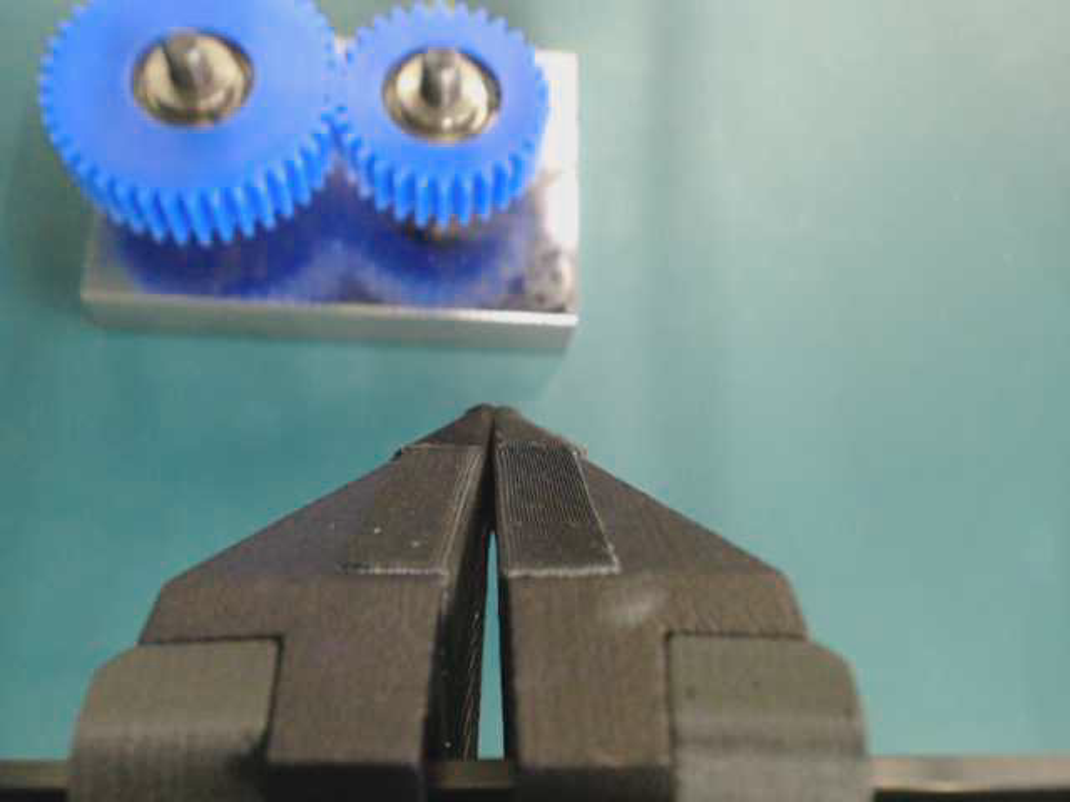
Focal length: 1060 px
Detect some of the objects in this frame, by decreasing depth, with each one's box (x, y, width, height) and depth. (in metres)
1. silver metal plate: [82, 52, 498, 296]; 0.312 m
2. blue plastic gear: [338, 3, 210, 224]; 0.279 m
3. blue plastic gear: [40, 0, 298, 246]; 0.275 m

